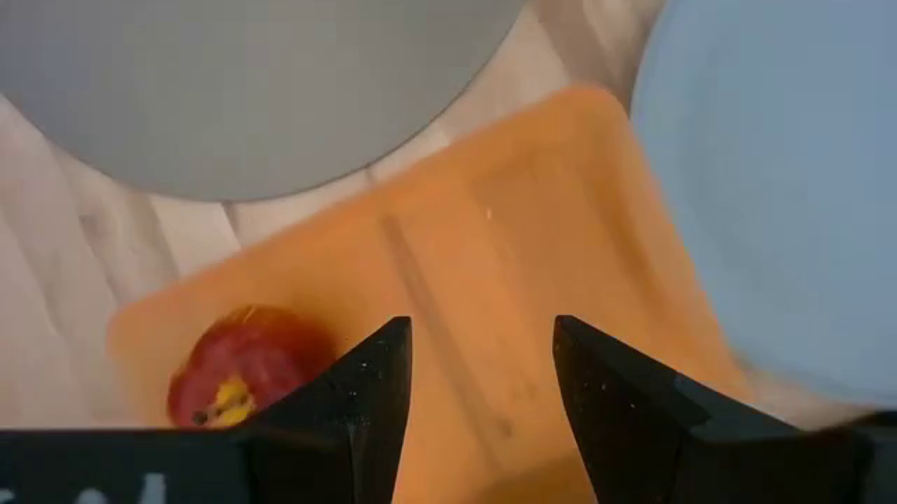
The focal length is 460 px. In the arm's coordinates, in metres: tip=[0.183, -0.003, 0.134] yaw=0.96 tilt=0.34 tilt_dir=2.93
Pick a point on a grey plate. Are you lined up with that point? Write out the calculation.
Grey plate: pixel (222, 98)
Going straight down, the gripper lands at: (499, 277)
Offset right in the image ≈ -0.159 m
Offset up in the image ≈ 0.100 m
Image right, in the arm's axes = (cos(yaw), sin(yaw)) = (cos(0.96), sin(0.96)) = (0.574, 0.819)
Image up, in the arm's axes = (-sin(yaw), cos(yaw)) = (-0.819, 0.574)
Move = offset right × image right + offset up × image up = -0.159 × (0.574, 0.819) + 0.100 × (-0.819, 0.574) = (-0.173, -0.073) m
New position = tip + move = (0.183, -0.003) + (-0.173, -0.073) = (0.010, -0.076) m
Length of the move = √((-0.173)² + (-0.073)²) = 0.188 m
Lined up (within 0.02 m)? 0.188 ≥ 0.02, so no
